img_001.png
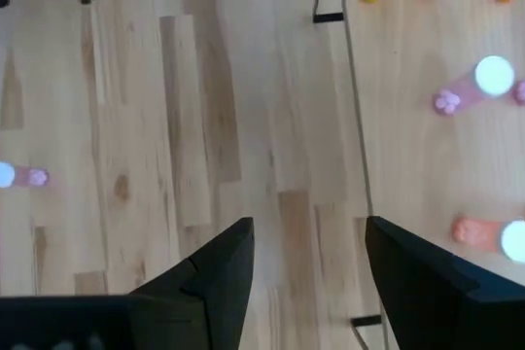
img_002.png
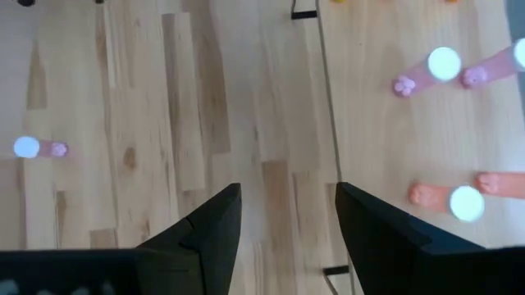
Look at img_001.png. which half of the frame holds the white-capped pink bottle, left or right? Left.
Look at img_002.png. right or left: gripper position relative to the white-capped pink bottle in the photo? Right.
